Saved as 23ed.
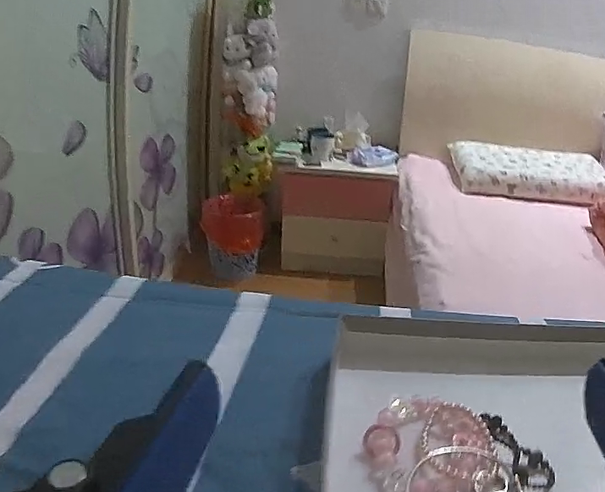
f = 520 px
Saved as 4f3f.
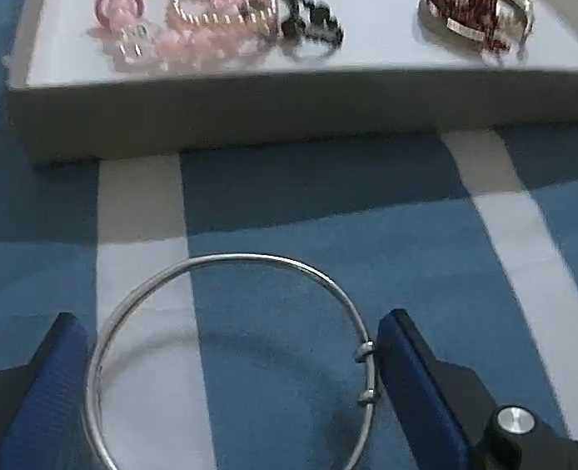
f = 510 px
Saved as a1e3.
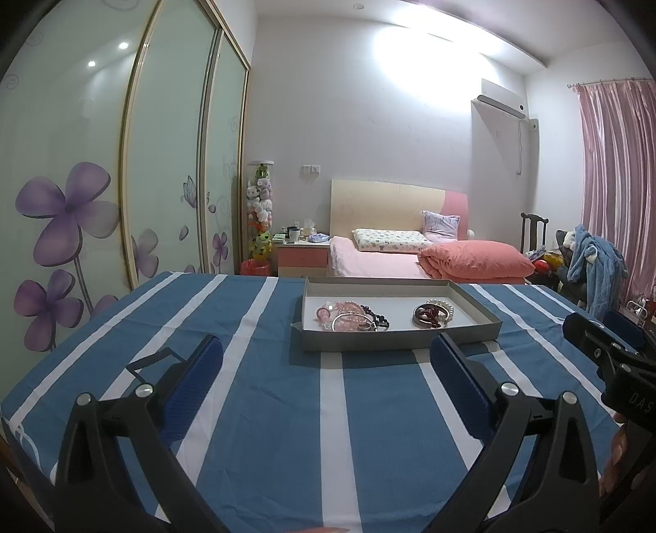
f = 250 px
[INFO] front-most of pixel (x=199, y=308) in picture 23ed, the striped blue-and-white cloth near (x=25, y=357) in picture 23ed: the striped blue-and-white cloth near (x=25, y=357) in picture 23ed
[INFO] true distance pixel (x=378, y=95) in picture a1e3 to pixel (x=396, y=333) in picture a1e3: 2.57 m
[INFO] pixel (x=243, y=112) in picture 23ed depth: 2.12 m
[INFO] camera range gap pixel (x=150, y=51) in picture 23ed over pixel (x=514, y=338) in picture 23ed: 1.25 m
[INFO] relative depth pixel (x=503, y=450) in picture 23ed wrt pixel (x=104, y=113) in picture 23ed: -1.15 m
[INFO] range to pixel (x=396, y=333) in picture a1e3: 0.32 m
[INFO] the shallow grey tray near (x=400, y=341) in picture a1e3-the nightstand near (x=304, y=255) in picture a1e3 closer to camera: the shallow grey tray
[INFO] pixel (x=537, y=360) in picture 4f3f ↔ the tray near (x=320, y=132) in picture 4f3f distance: 0.11 m
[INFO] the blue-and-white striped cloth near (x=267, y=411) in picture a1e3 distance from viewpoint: 0.22 m
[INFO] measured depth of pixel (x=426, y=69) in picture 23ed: 2.09 m
